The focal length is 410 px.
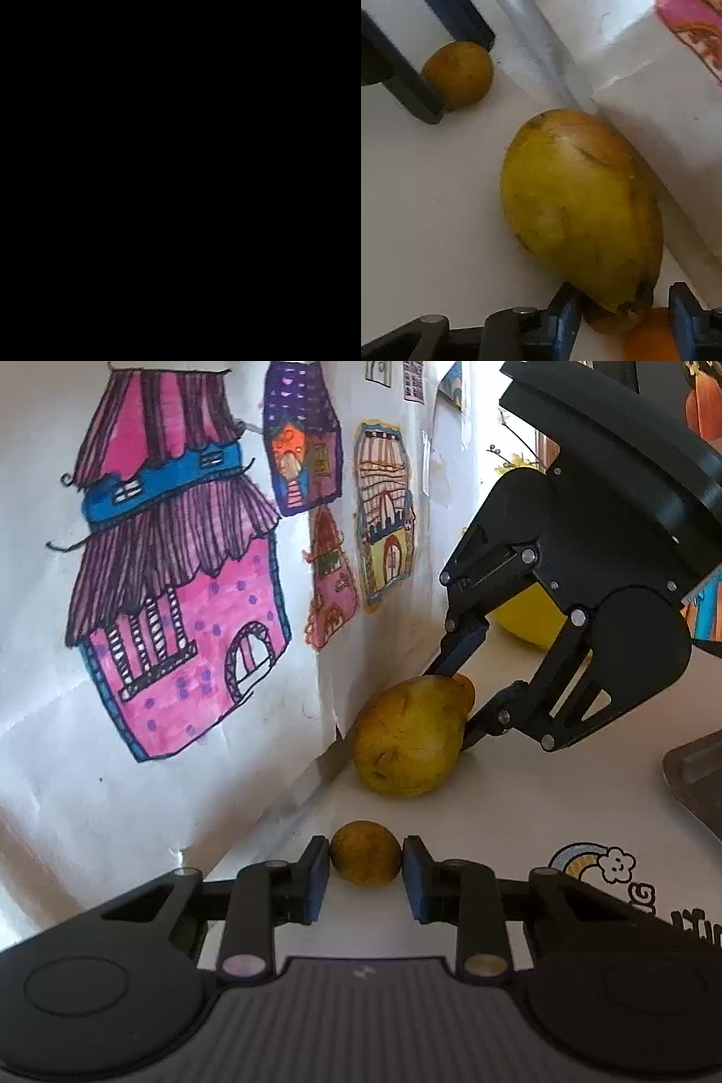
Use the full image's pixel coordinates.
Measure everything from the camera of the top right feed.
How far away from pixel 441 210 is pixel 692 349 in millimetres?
104

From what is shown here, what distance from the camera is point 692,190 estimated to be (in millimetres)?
144

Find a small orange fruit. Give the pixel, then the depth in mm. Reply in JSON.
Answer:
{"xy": [657, 354], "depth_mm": 152}

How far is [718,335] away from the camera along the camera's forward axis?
94 millimetres

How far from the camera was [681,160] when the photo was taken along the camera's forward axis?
140mm

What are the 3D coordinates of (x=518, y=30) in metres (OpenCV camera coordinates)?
(-0.012, -0.068, 0.184)

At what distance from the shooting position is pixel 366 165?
0.154m

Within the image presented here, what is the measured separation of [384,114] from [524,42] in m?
0.069

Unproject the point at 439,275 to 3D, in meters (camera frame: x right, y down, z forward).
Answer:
(-0.039, 0.035, 0.154)

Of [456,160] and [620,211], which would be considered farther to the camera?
[456,160]

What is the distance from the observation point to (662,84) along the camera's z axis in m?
0.128

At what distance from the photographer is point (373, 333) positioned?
0.140 m

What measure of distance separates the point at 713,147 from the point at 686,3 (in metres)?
0.047

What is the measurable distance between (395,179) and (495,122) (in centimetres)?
4.8

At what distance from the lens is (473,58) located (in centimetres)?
15.6

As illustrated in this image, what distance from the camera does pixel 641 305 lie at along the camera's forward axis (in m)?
0.132

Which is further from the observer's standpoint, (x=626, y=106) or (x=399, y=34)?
(x=399, y=34)

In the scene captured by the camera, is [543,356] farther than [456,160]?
No
